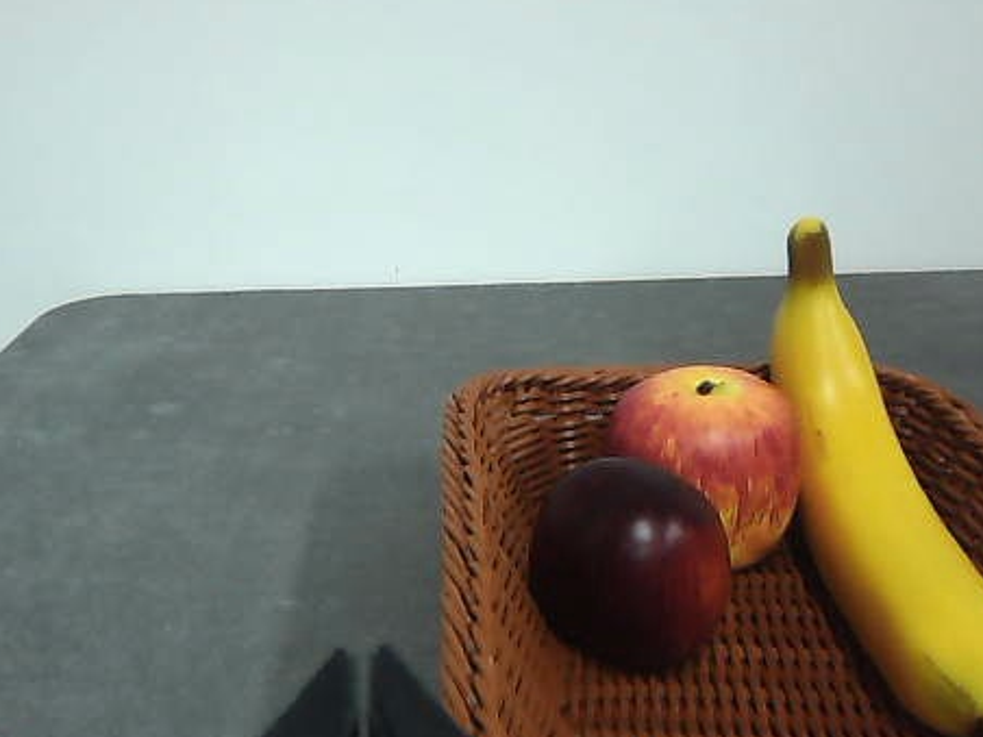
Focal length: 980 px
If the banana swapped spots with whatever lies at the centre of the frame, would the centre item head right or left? Right.
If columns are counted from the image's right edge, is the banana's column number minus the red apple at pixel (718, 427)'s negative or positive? Negative.
